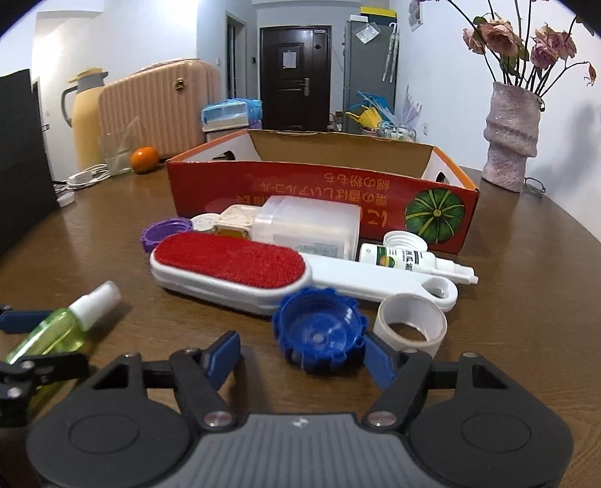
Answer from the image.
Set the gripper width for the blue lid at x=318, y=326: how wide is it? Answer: 51 millimetres
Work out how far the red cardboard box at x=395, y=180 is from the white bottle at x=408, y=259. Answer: 77 millimetres
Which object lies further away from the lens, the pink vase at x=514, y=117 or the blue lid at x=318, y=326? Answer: the pink vase
